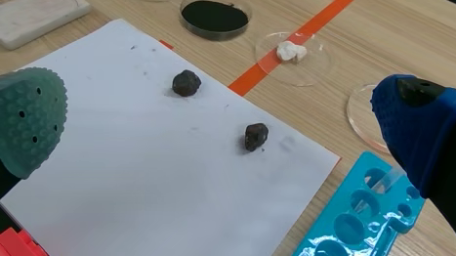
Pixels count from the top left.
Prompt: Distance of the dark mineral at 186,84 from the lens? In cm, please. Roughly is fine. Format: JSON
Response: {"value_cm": 37}

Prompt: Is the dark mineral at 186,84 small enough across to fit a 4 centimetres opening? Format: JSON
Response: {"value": true}

